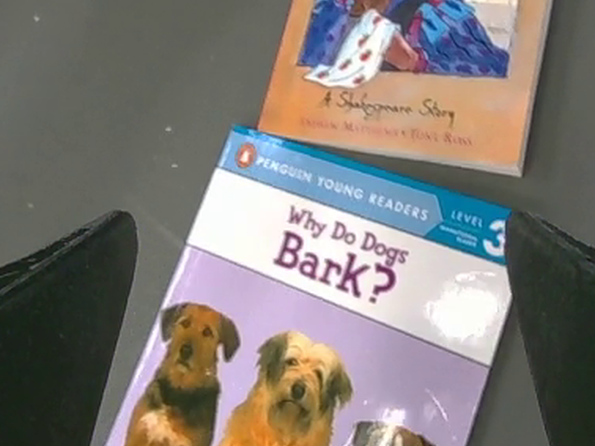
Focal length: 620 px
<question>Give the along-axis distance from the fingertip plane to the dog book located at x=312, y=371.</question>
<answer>1.6 cm</answer>
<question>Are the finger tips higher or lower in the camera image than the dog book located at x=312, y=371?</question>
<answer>higher</answer>
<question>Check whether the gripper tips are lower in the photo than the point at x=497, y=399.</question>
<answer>no</answer>
